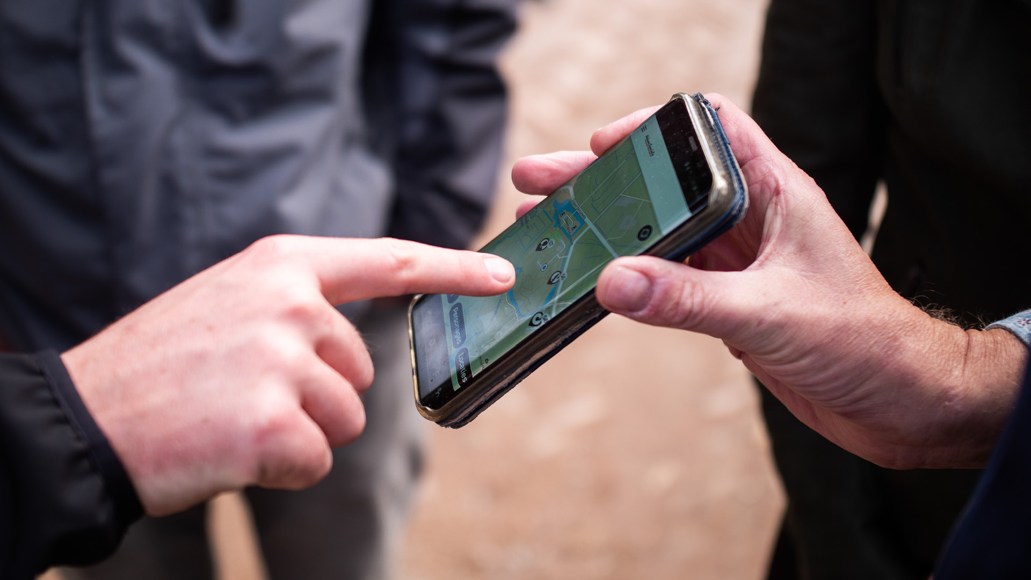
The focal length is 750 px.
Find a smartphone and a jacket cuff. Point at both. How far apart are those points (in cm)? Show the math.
Smartphone: at (572, 255), depth ≈ 28.7 cm
Jacket cuff: at (92, 439), depth ≈ 25.3 cm
Offset in the image plane ≈ 17.7 cm
Depth offset = 28.7 - 25.3 = 3.4 cm
Distance = √(offset in the image plane² + depth offset²) = √(17.7² + 3.4²) = 18.0 cm
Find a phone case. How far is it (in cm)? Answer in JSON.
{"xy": [588, 306], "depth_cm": 27.1}
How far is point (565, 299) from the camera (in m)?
0.28
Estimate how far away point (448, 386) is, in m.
0.30
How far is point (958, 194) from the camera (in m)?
0.30
